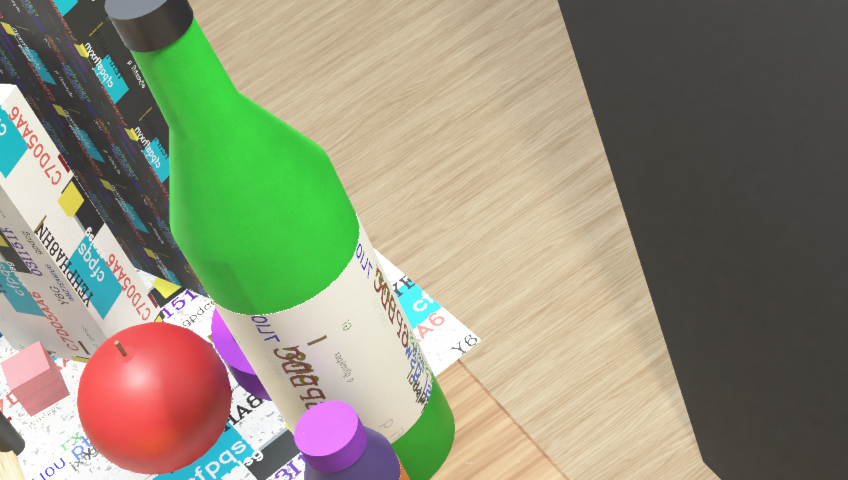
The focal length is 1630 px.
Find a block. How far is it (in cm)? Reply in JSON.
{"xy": [34, 379], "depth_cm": 91.3}
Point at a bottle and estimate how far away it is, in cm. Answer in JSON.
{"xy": [282, 246], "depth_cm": 68.4}
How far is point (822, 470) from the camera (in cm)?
151.2
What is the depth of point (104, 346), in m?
0.845
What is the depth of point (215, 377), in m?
0.839
